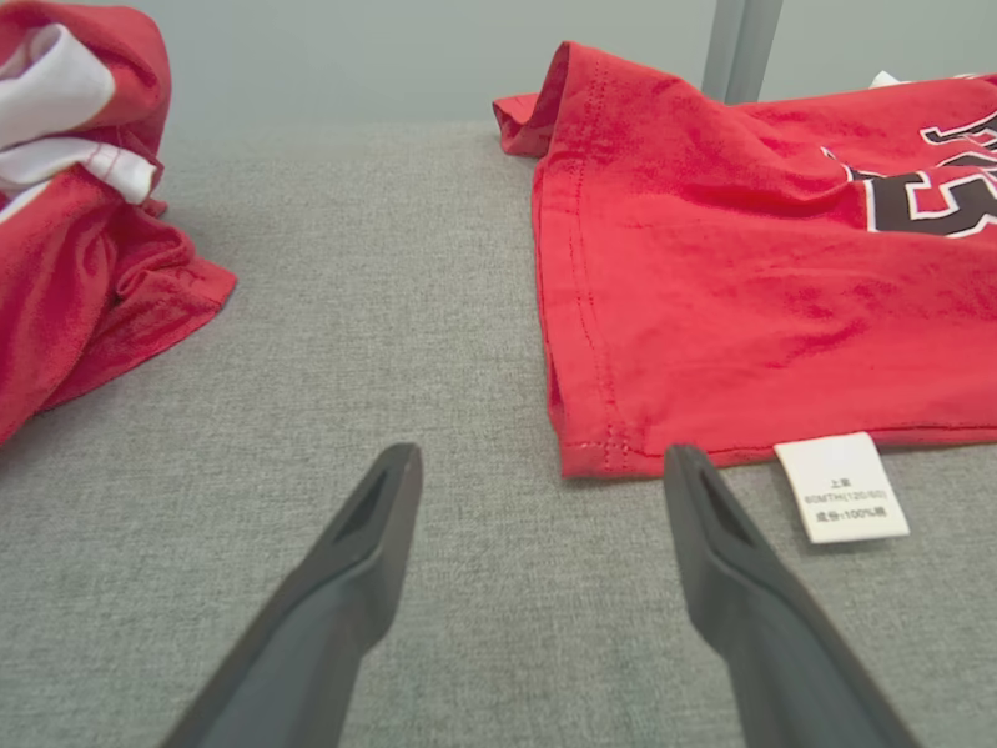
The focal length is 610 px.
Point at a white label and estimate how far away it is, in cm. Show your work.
Pixel: (840, 488)
Edge pixels: (823, 439), (861, 539)
Size in pixels = √((861 − 823)² + (539 − 439)²) = 107 px
True size ≈ 2.9 cm
Depth = focal length × true size ÷ size in pixels = 610 × 2.9 ÷ 107 = 16.5 cm
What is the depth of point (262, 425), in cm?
18.0
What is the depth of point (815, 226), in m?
0.251
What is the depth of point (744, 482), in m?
0.168
